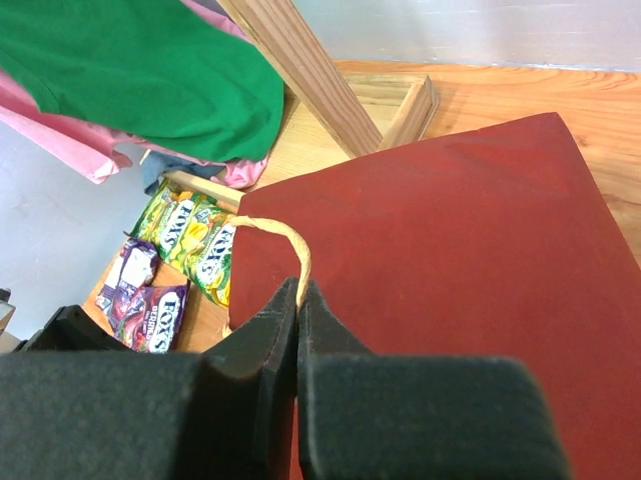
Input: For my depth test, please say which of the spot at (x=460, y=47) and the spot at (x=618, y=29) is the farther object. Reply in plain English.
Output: That's the spot at (x=460, y=47).
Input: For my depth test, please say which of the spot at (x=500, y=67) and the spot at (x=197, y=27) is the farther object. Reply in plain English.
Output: That's the spot at (x=197, y=27).
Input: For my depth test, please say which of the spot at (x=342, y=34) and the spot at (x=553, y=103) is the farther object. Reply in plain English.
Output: That's the spot at (x=342, y=34).
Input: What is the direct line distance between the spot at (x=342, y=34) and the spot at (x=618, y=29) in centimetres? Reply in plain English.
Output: Roughly 36.6 cm.
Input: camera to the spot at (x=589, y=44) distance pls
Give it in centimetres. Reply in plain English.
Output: That's 40.2 cm.
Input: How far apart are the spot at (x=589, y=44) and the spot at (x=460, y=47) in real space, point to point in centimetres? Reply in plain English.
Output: It comes to 14.8 cm.
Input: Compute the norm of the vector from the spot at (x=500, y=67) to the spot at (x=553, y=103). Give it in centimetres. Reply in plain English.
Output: Approximately 9.4 cm.
